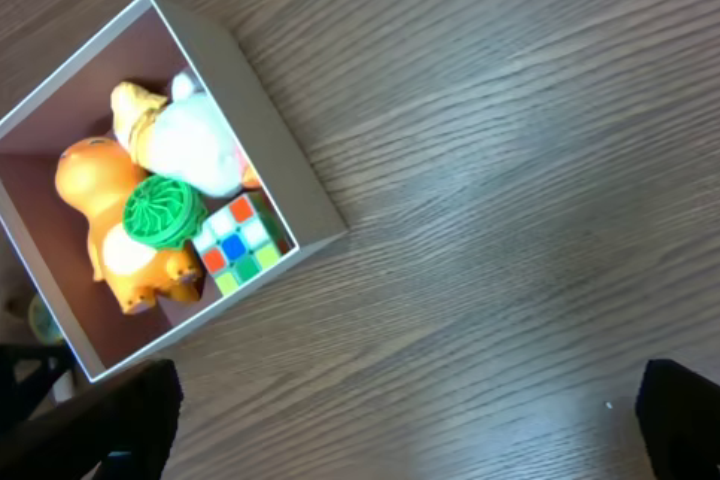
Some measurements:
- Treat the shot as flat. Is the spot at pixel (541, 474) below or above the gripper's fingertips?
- Below
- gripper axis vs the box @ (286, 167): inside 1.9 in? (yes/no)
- No
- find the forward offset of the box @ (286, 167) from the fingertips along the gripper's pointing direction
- Approx. 10 in
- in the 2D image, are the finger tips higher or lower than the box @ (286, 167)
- Lower
